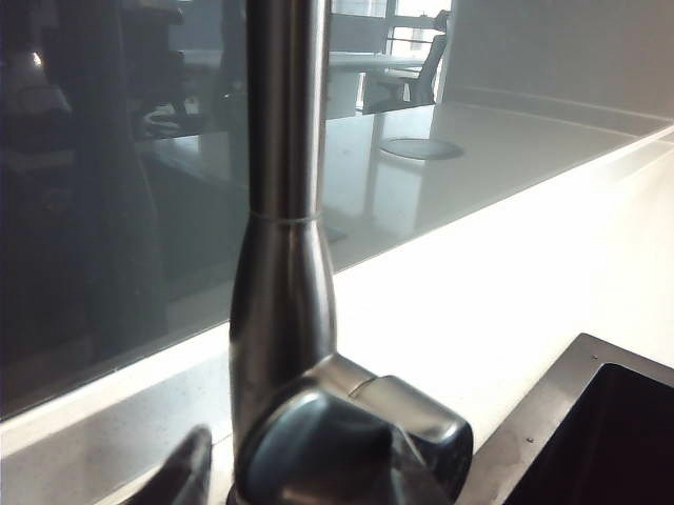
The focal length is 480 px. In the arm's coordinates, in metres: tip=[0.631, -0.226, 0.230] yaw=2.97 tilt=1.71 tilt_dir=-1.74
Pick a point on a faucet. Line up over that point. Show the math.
Faucet: pixel (283, 211)
Where the gripper would land: (299, 445)
Error right in the image ~ -0.011 m
Error up in the image ~ 0.076 m
Image right, in the arm's axes = (cos(yaw), sin(yaw)) = (cos(2.97), sin(2.97)) = (-0.985, 0.171)
Image up, in the arm's axes = (-sin(yaw), cos(yaw)) = (-0.171, -0.985)
Move = error right * image right + error up * image up = -0.011 * (-0.985, 0.171) + 0.076 * (-0.171, -0.985) = (-0.002, -0.077) m
Goal = tip + move = (0.631, -0.226) + (-0.002, -0.077) = (0.629, -0.303) m
Length of the move = sqrt((-0.002)**2 + (-0.077)**2) = 0.077 m
Lined up before moving (within 0.02 m)? 0.077 >= 0.02, so no
